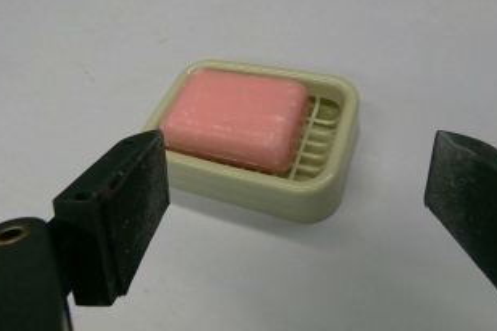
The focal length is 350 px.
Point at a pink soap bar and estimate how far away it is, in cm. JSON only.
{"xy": [232, 124], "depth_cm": 18.8}
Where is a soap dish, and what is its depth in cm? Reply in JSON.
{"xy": [298, 195], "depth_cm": 17.4}
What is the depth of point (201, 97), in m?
0.203
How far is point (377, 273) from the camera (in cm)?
17.5
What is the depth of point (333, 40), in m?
0.285
